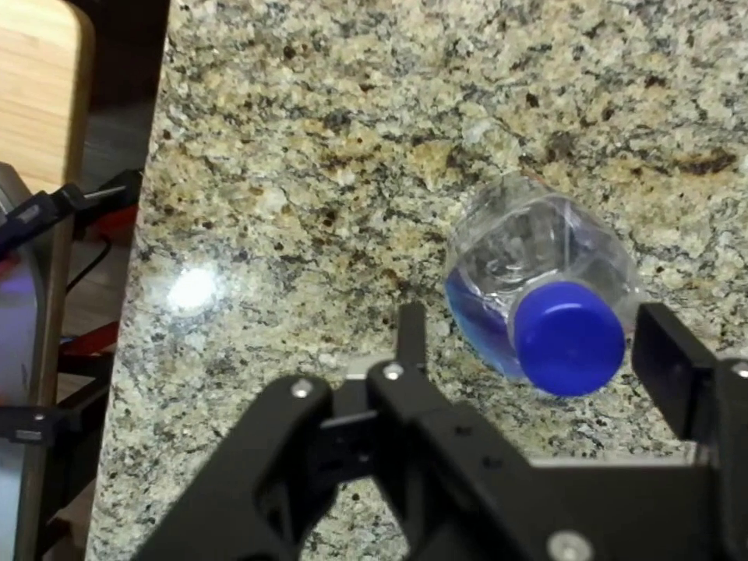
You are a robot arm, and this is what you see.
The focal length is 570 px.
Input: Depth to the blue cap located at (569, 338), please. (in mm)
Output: The camera is 155 millimeters from the blue cap located at (569, 338).
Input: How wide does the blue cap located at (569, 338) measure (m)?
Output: Looks like 0.029 meters.
